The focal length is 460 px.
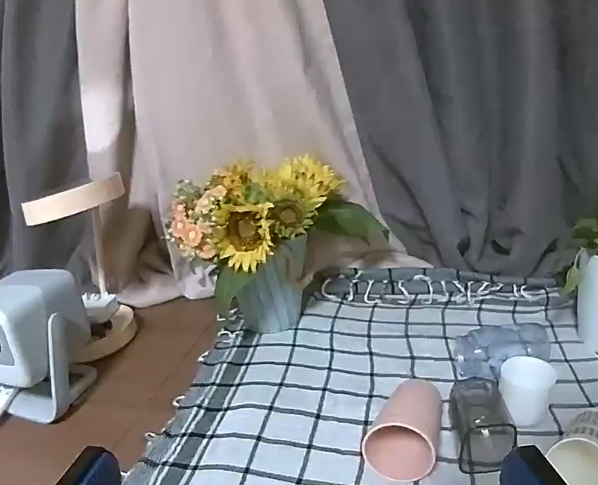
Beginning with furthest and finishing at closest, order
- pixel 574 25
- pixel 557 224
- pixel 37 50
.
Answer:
pixel 37 50
pixel 557 224
pixel 574 25

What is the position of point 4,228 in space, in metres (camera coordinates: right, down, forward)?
(-0.695, -0.060, 0.935)

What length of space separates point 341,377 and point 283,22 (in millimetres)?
559

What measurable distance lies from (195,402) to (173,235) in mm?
233

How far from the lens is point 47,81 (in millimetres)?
794

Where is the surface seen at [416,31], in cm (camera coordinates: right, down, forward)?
(18.2, -34.4, 66.9)

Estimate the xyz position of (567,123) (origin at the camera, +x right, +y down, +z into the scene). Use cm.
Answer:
(44.0, -21.5, 66.0)

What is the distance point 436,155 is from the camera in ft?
2.336

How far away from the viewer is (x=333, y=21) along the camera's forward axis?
73.3cm

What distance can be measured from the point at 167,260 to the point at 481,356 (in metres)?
0.665

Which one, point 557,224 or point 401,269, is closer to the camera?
point 557,224

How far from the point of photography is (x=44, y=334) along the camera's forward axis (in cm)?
53.8

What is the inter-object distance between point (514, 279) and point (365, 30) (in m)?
0.499

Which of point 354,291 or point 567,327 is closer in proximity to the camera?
point 567,327

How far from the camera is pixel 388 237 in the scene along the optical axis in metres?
0.784

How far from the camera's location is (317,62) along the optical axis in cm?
75.0

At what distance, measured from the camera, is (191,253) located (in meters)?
0.623

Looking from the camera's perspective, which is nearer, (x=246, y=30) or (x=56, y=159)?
(x=246, y=30)

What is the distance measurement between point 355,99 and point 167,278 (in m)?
0.517

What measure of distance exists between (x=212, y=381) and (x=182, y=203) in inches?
9.95

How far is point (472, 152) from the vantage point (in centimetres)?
70.9

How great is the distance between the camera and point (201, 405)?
1.852 feet

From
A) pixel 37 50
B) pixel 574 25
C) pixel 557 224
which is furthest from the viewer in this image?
pixel 37 50
